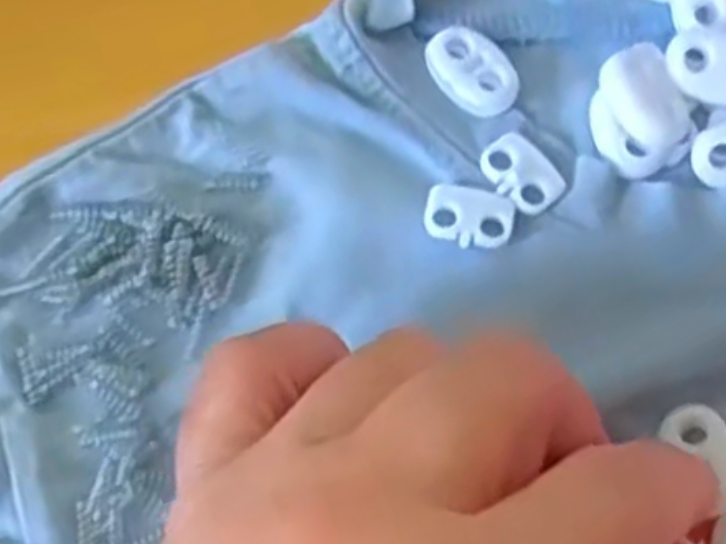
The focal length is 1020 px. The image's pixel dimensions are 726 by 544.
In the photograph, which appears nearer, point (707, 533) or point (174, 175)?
point (707, 533)

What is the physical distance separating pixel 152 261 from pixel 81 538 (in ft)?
0.184

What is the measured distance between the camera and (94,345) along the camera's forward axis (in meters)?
0.213

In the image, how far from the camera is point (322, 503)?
14.4 cm

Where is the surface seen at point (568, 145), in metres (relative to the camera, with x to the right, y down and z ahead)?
(0.045, -0.028, 0.221)

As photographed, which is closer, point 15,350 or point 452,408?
point 452,408

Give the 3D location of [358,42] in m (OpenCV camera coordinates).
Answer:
(-0.001, -0.049, 0.221)

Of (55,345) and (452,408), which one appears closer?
(452,408)

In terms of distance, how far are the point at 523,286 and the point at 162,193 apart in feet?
0.257

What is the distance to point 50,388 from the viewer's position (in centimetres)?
21.2

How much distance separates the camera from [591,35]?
8.90 inches

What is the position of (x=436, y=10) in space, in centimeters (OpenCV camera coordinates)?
(1.6, -5.8, 22.8)

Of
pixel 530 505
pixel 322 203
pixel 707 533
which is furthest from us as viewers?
pixel 322 203

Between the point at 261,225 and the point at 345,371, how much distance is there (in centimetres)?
5.7

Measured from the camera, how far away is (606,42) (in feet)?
0.740

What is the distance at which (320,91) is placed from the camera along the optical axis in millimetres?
221

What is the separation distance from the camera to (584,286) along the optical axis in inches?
8.31

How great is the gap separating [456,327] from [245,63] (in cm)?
7.2

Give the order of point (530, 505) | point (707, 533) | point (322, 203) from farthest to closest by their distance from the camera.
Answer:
point (322, 203) > point (707, 533) > point (530, 505)

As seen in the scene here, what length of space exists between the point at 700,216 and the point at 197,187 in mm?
107

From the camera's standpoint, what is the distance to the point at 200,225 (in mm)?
215

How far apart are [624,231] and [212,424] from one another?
0.096 m

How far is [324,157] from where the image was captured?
0.219m
